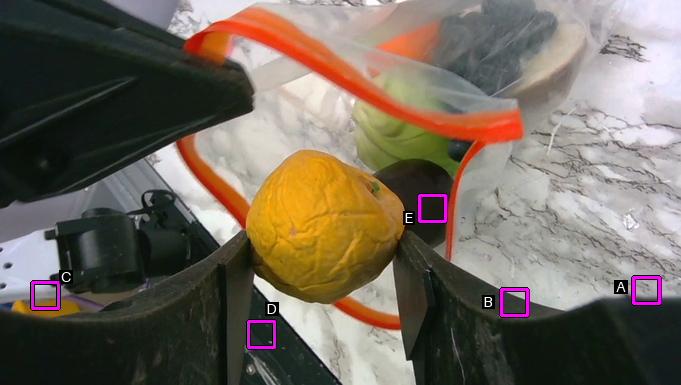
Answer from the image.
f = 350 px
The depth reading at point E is 21.8 cm.
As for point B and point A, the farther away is point A.
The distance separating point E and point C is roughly 37.1 cm.
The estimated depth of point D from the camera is 40.4 cm.
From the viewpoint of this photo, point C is 33.1 cm away.
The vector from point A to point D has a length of 36.1 cm.
